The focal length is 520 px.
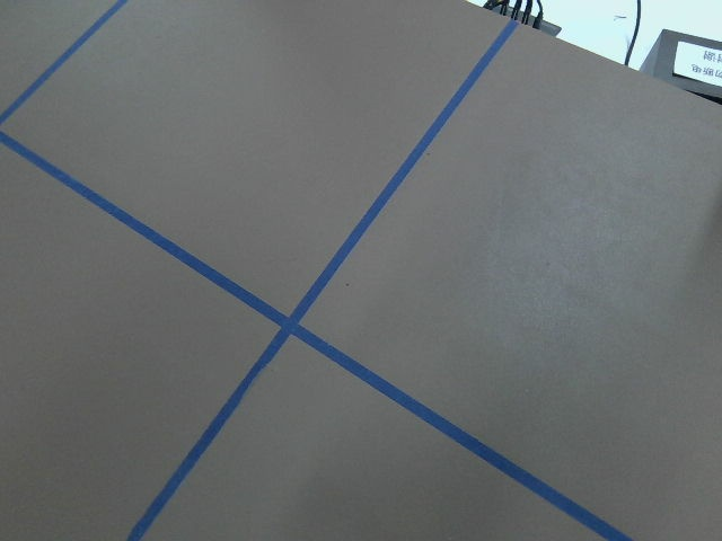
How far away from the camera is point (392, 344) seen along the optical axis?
0.430 meters

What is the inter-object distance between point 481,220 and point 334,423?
0.711ft

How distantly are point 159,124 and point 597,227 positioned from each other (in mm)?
433

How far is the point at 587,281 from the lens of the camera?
1.444ft

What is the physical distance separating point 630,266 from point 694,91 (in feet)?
0.807

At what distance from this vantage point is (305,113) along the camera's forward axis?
20.65 inches

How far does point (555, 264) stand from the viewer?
0.448m

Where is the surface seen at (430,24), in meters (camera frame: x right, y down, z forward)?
(0.073, -0.262, 0.557)

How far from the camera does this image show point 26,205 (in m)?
0.504

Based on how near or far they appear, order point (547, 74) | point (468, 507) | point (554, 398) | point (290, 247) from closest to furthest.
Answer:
point (468, 507) < point (554, 398) < point (290, 247) < point (547, 74)

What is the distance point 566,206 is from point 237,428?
0.340 meters

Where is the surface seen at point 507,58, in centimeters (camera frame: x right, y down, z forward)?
(14.8, -21.6, 53.4)

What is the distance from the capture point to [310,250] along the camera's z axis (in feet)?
1.531

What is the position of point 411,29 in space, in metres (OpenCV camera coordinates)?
(0.052, -0.255, 0.556)

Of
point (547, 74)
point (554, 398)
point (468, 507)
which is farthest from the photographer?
point (547, 74)

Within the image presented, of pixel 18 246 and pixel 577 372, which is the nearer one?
pixel 577 372

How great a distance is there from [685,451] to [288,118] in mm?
447

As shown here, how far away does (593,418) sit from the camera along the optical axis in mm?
399

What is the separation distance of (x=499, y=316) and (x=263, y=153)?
0.886ft

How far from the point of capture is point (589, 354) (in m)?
0.417

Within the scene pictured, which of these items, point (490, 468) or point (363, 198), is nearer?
point (490, 468)

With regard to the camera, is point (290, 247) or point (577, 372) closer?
point (577, 372)

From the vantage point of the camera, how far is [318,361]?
1.406ft
